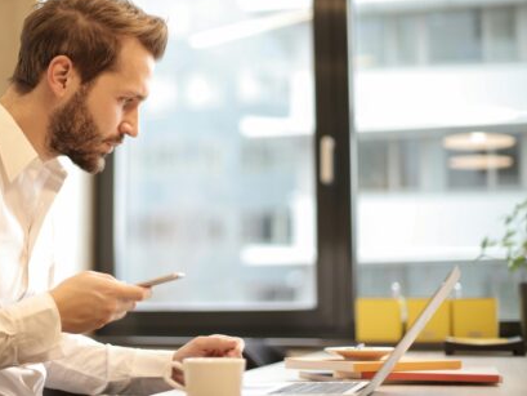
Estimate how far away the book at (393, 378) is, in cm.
174.7
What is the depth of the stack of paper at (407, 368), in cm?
175.5
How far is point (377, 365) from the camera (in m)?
1.782
